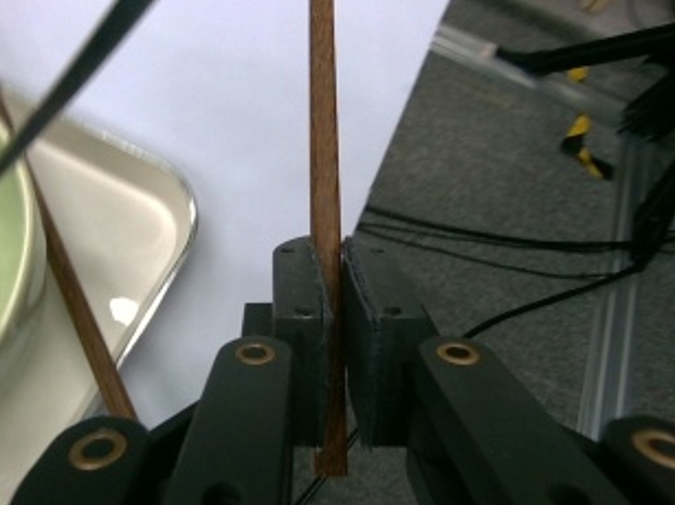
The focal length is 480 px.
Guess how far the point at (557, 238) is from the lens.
40.1 inches
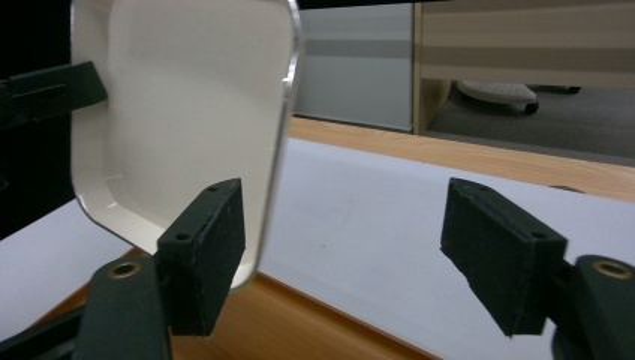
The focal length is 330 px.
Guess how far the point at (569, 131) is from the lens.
56.4 inches
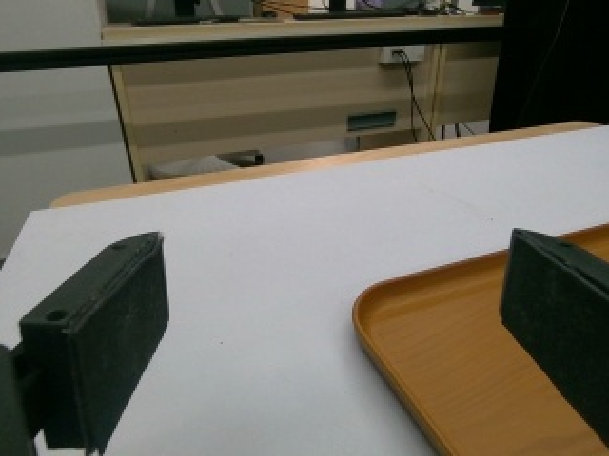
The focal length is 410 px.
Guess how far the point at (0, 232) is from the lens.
48.9 inches
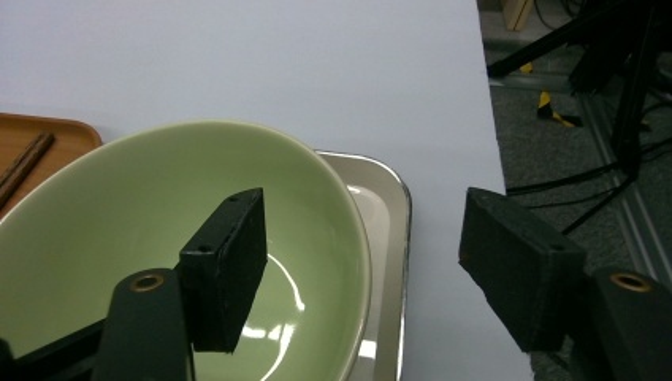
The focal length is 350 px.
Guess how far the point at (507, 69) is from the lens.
44.5 inches
